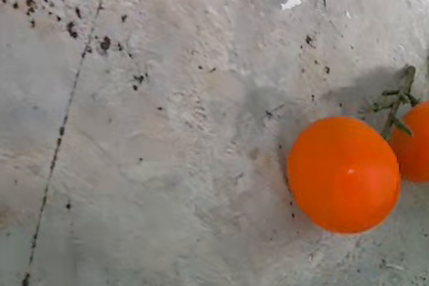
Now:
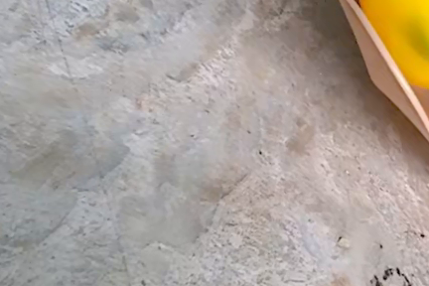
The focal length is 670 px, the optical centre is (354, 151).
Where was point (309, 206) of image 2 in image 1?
out of view
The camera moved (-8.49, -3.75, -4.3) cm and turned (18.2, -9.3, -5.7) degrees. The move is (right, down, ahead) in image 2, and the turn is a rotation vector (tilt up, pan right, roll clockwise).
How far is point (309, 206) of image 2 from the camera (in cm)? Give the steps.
Match in image 1: out of view, so can't triangulate
Depth by eye ~ 26.6 cm
